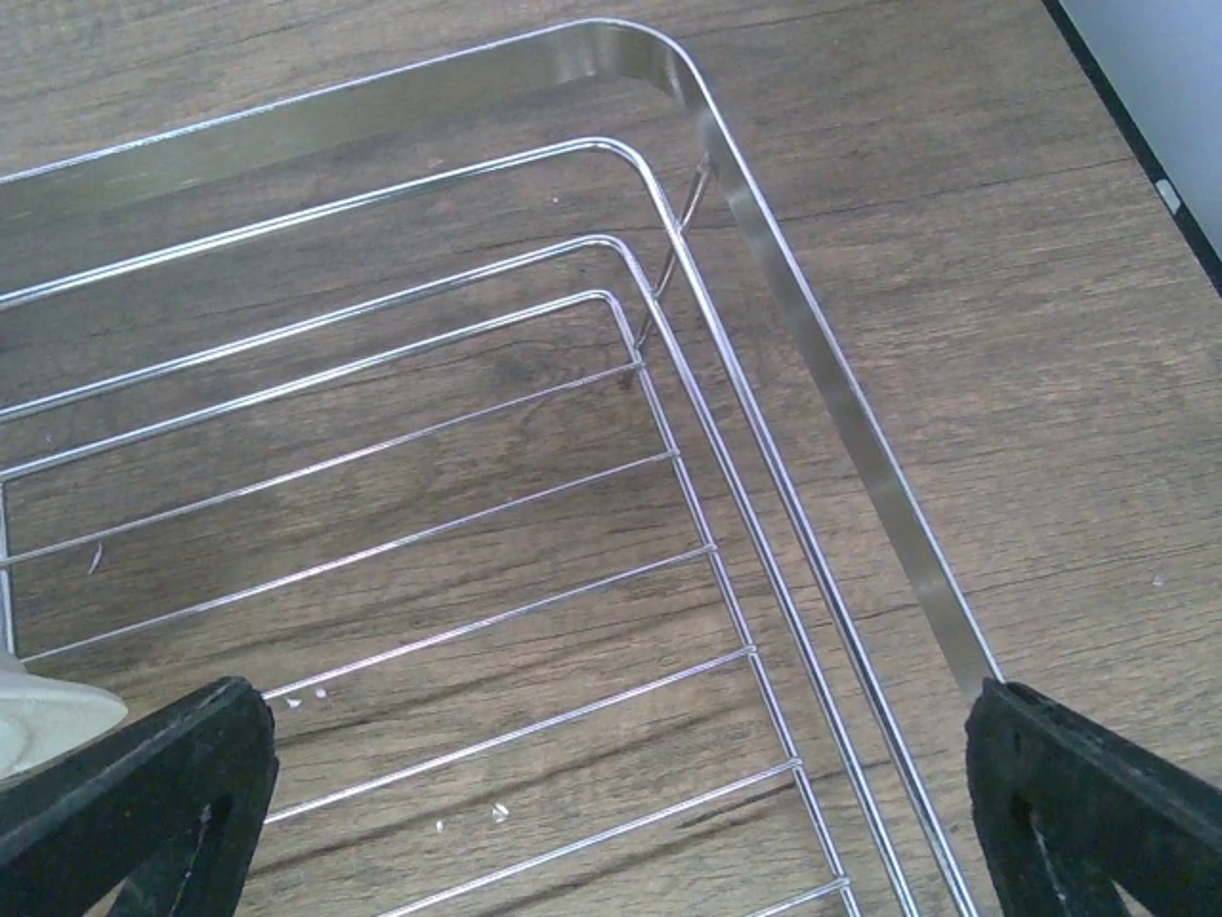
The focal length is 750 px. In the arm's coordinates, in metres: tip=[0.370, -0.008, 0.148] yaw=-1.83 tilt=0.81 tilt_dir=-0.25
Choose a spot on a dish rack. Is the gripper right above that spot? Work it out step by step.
Dish rack: pixel (210, 516)
Where the gripper would land: (624, 741)
Offset right in the picture ≈ -0.135 m
Offset up in the picture ≈ 0.068 m
Picture right, in the arm's axes = (cos(yaw), sin(yaw)) = (cos(-1.83), sin(-1.83)) = (-0.256, -0.967)
Picture up, in the arm's axes = (-sin(yaw), cos(yaw)) = (0.967, -0.256)
Move = offset right × picture right + offset up × picture up = -0.135 × (-0.256, -0.967) + 0.068 × (0.967, -0.256) = (0.100, 0.113) m
Target = tip + move = (0.370, -0.008) + (0.100, 0.113) = (0.470, 0.105) m
Length of the move = √(0.100² + 0.113²) = 0.151 m
Lined up (within 0.02 m)? 0.151 ≥ 0.02, so no
